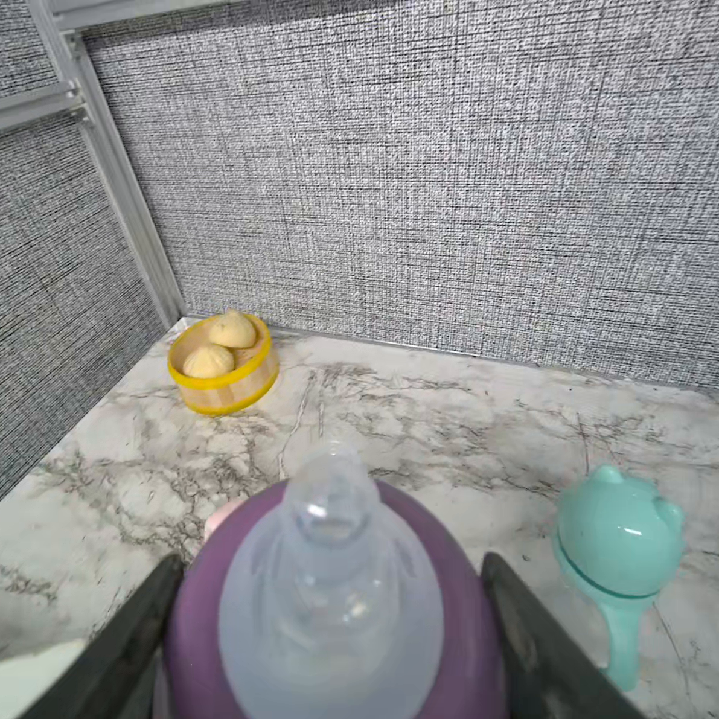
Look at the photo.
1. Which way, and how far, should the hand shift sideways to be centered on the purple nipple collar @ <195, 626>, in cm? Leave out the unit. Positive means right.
-2.7
